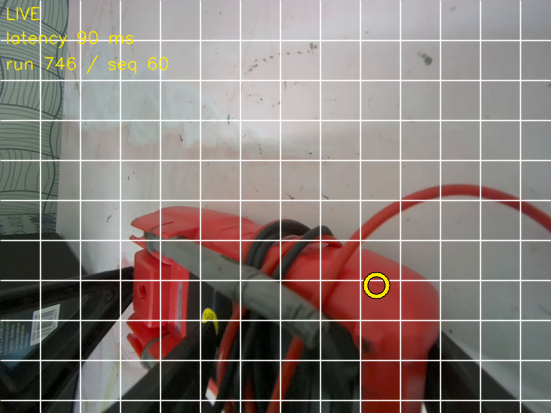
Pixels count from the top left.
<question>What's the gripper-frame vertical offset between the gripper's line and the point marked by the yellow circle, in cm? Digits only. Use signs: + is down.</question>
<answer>-4.1</answer>
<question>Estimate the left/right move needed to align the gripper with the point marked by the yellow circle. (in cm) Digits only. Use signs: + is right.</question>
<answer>1.8</answer>
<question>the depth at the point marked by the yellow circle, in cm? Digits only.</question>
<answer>6.3</answer>
